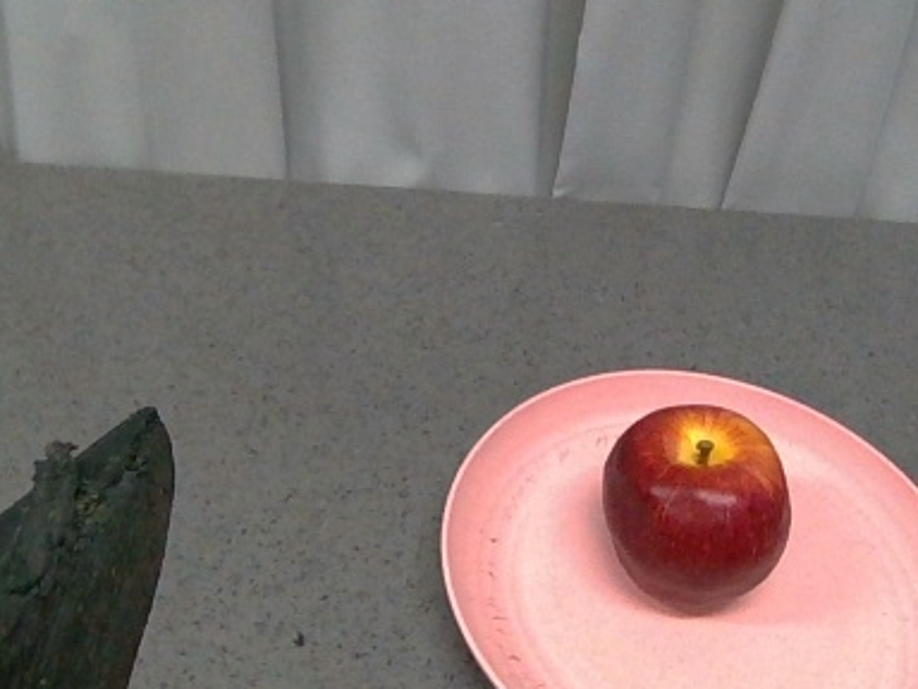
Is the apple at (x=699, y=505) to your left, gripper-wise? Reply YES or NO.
NO

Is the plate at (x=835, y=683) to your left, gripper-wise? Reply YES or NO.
NO

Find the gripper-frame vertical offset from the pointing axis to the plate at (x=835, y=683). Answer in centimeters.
26.9 centimeters down

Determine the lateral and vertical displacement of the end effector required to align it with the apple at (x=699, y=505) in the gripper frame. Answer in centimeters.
7.9 centimeters right, 20.1 centimeters down

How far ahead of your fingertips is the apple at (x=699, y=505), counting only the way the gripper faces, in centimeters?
approx. 19.7 centimeters

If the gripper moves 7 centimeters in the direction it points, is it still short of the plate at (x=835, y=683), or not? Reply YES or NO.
YES

